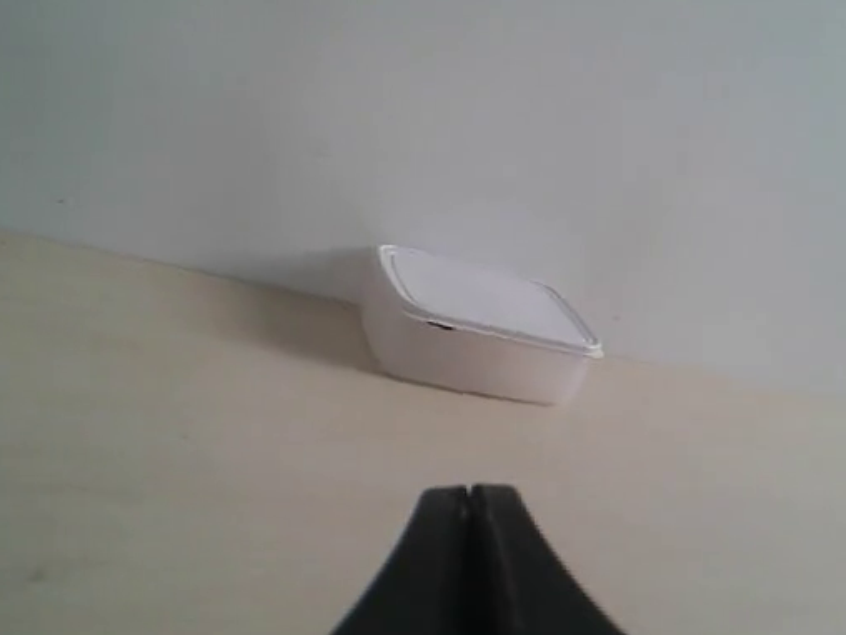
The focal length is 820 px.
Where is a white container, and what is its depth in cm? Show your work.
Pixel: (453, 324)
Endpoints: (364, 303), (590, 359)
Size in pixels = √((590 - 364)² + (359 - 303)²) = 233 px
True size ≈ 18.8 cm
Distance from the camera = focal length × true size / size in pixels = 820 × 18.8 / 233 = 66.2 cm
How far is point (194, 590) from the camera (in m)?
0.376
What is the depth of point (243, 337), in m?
0.599
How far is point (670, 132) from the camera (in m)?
0.713
